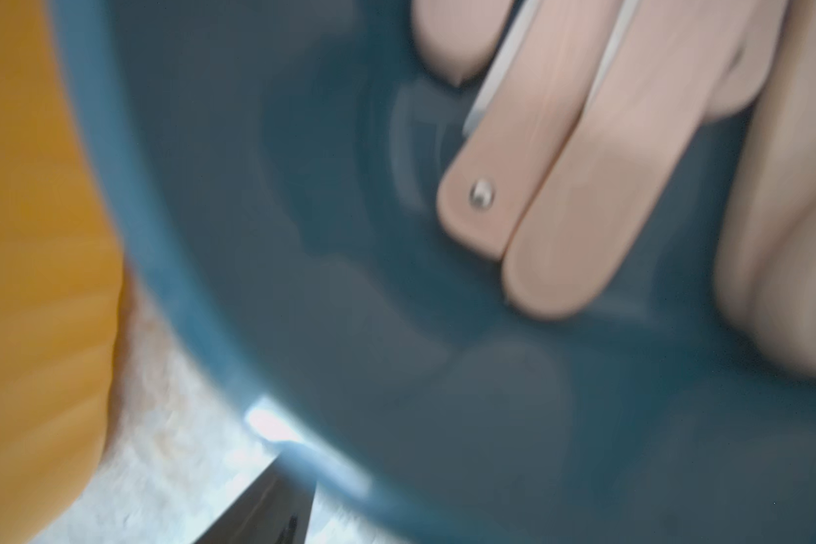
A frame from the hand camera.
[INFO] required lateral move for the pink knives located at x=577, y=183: right
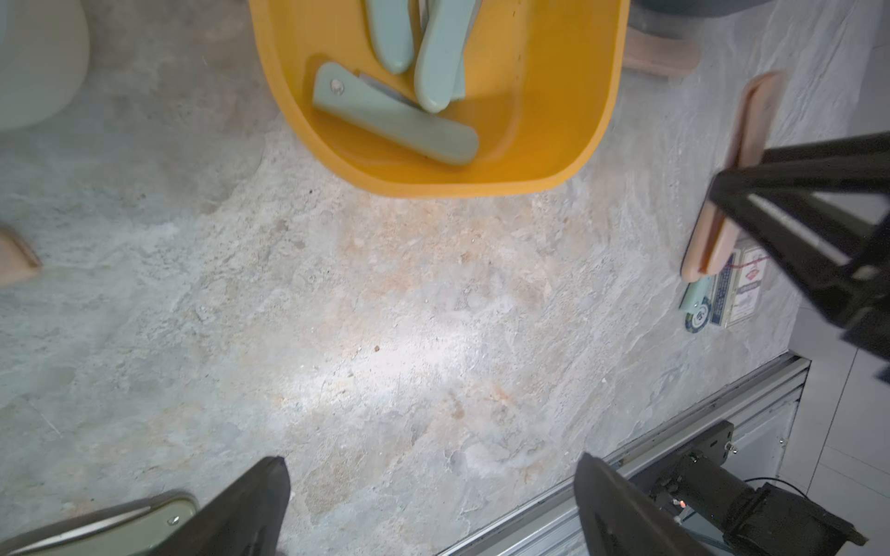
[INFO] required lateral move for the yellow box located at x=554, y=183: right
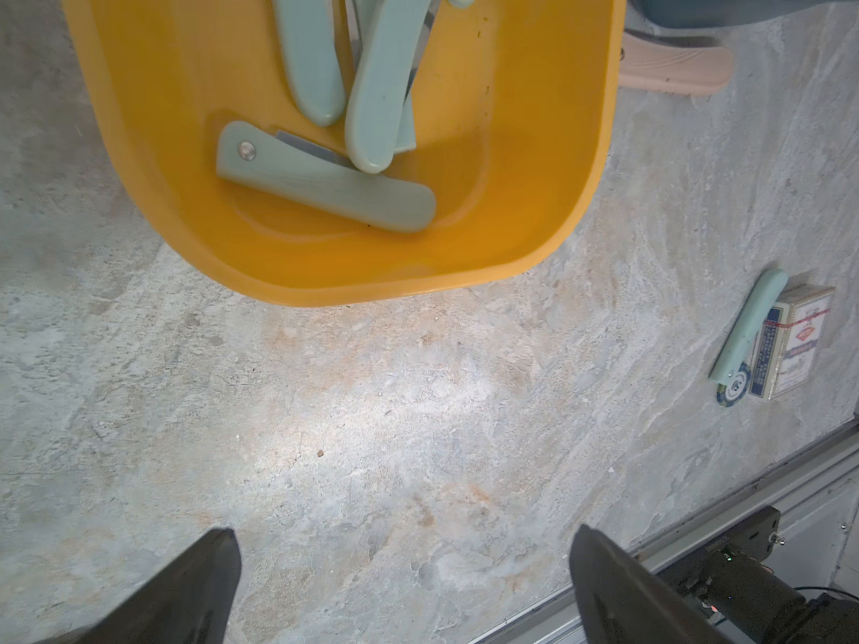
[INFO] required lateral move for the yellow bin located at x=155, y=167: left
